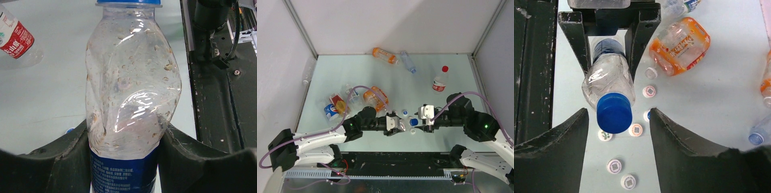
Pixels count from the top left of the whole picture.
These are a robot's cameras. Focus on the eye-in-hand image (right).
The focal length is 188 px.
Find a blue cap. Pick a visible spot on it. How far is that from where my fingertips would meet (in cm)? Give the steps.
Where the fingertips would meet: at (618, 111), depth ~ 14.9 cm
Blue cap: at (614, 112), depth ~ 14.9 cm
Forward = object depth - fingertip depth = 14.9 - 14.9 = 0.0 cm
Right of the fingertips ~ -0.3 cm
Down from the fingertips ~ 0.1 cm
Distance = sqrt(forward**2 + right**2 + down**2) = sqrt(0.0**2 + (-0.3)**2 + 0.1**2) = 0.3 cm
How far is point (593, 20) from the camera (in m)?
0.20
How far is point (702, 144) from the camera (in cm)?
7.4
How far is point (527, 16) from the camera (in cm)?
41.2
